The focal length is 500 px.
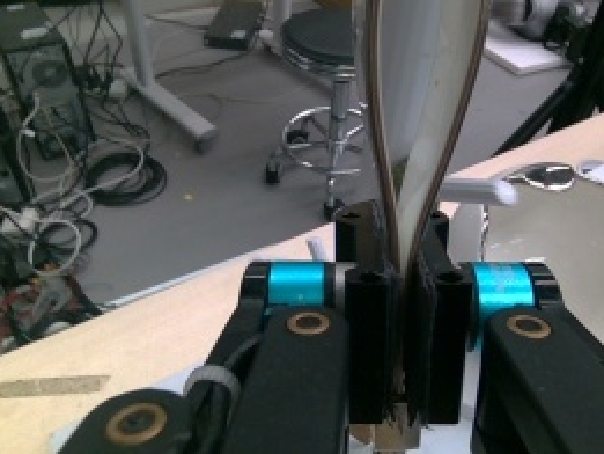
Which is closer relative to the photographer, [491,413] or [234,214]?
[491,413]

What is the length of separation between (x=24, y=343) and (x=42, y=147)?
2.239ft

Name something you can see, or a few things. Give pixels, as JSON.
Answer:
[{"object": "shoehorn", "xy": [422, 82]}]

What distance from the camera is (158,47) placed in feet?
6.884

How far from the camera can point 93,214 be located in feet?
4.487

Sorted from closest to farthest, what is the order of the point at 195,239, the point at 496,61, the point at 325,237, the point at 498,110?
the point at 325,237 → the point at 195,239 → the point at 498,110 → the point at 496,61

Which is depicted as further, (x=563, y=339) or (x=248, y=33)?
(x=248, y=33)

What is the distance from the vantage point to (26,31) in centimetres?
139.0

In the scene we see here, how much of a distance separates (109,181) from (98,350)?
3.812 ft

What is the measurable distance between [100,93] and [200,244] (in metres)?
0.798

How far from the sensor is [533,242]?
13.85 inches

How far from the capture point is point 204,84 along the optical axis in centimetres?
189.4

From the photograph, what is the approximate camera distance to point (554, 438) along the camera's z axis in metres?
0.051

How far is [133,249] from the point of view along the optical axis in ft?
4.206

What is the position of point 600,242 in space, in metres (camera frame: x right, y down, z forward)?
(0.205, 0.010, 0.330)

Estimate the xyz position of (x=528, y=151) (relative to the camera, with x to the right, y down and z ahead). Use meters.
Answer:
(0.263, -0.087, 0.562)

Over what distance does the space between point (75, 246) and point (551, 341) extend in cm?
133.0

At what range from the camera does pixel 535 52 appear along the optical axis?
2140mm
